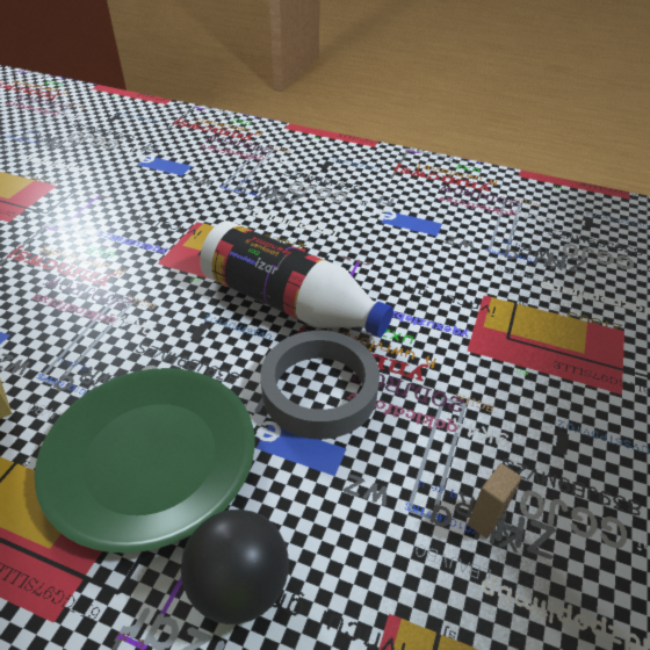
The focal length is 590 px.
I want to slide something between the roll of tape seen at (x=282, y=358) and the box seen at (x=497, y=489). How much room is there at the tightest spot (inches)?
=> 4.4
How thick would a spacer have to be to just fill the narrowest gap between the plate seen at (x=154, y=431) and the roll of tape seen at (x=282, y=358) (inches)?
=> 0.7
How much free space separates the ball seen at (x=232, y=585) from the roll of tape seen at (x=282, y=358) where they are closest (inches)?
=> 3.6
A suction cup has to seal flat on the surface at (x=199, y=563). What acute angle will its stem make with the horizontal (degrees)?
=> 51
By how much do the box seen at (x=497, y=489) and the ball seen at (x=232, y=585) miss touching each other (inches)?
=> 5.2
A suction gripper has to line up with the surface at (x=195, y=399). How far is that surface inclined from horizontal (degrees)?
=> 19
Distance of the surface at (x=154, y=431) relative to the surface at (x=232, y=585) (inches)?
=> 6.9
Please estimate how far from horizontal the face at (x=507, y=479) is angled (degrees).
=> 0
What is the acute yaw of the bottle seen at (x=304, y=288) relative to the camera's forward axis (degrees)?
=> 59
